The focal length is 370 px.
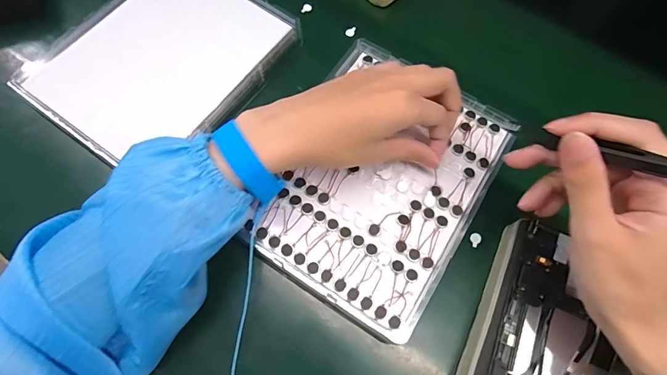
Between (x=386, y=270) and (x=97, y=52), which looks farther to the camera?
(x=97, y=52)

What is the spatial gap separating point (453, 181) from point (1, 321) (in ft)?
1.06

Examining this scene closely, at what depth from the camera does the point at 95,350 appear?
247 millimetres

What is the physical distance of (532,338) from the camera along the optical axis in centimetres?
27.0

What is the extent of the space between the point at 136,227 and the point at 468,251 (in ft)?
0.84

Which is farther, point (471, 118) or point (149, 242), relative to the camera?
point (471, 118)

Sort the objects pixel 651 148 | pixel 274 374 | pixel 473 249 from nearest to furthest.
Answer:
pixel 651 148 < pixel 274 374 < pixel 473 249

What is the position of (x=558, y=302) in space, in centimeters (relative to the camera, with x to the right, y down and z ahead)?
(16.8, 8.6, 27.7)

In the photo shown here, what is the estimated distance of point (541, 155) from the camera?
243 millimetres

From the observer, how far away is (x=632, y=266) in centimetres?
20.2

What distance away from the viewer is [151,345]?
0.820 feet

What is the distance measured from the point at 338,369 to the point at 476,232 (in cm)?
16.1

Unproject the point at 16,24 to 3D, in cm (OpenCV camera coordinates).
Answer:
(-32.2, -16.6, 37.7)

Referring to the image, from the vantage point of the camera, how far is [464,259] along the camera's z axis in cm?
31.7

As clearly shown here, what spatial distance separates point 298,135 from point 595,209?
0.597 feet

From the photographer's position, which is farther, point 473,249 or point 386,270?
point 473,249

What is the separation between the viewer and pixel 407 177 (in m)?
0.31

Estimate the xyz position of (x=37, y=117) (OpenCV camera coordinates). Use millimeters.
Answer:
(-280, -66, 351)

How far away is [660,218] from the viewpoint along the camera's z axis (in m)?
0.20

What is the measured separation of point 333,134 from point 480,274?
17.6 cm

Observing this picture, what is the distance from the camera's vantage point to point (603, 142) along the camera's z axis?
21.1 cm

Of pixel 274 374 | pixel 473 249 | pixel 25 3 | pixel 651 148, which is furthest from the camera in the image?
pixel 25 3

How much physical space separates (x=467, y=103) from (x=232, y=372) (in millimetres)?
295
